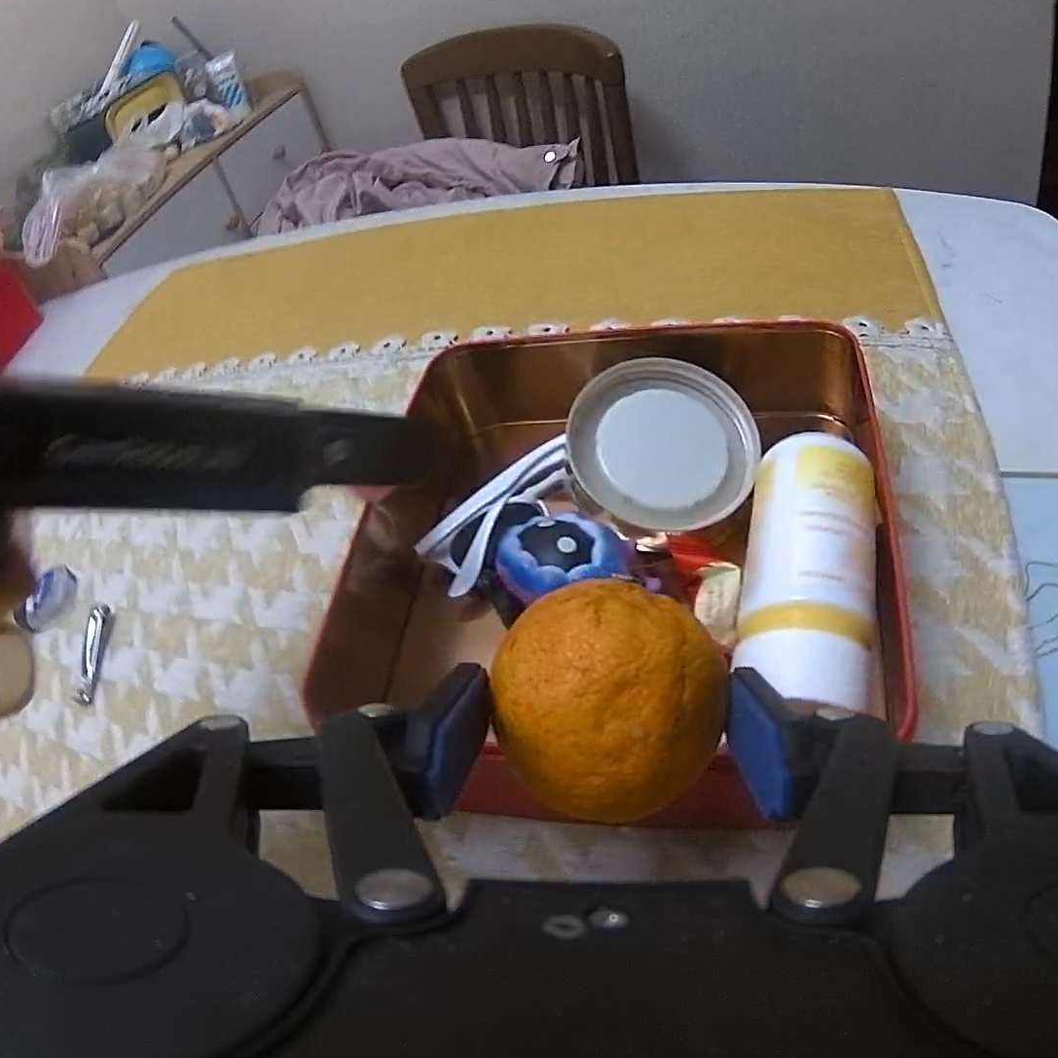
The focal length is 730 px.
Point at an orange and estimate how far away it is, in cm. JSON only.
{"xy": [609, 702], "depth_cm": 12.2}
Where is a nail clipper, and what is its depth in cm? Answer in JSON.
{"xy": [93, 655], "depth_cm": 31.1}
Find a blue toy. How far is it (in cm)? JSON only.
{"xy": [563, 557], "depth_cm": 23.5}
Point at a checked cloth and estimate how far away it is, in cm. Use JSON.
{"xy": [236, 626], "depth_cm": 31.1}
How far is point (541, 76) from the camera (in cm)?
97.6
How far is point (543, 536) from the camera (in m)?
0.242
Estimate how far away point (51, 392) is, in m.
0.083
